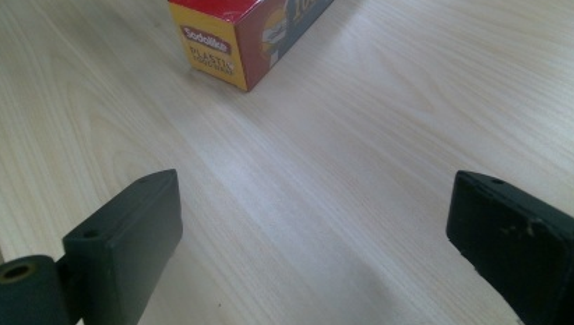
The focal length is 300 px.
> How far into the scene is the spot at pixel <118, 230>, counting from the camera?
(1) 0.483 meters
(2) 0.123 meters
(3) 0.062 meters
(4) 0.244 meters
3
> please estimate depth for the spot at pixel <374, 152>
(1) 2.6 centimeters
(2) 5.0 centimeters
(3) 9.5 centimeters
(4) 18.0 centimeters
4
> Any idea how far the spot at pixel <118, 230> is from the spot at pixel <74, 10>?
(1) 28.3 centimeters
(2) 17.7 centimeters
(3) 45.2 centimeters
1
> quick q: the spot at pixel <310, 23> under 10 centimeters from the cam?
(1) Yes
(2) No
2
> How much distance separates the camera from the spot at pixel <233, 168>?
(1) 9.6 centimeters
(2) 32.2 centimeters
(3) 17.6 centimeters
3
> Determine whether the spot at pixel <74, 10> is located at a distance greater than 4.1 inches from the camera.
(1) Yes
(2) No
1
